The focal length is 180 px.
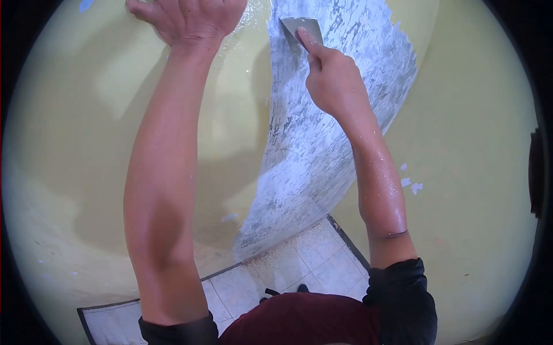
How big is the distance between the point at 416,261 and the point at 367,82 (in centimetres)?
48.0

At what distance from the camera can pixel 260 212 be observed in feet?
2.286

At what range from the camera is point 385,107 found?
612 millimetres

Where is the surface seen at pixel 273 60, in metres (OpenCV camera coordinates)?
(0.002, -0.188, 0.253)

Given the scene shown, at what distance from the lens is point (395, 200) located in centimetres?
22.7

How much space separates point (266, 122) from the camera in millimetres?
352

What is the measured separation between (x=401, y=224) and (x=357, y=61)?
0.381 meters

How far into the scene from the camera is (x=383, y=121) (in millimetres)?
694

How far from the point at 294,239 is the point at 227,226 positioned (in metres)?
1.023

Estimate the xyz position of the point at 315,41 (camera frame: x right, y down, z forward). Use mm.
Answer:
(61, -187, 194)

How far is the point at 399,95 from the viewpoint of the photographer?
593mm

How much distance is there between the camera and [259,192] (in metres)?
0.566

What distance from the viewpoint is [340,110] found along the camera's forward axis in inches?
7.39

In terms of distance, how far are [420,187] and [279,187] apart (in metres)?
0.835

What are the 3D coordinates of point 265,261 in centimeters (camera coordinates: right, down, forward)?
(-5.8, 72.8, 133.2)

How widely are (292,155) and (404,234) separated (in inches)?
14.08

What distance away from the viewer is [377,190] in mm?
224
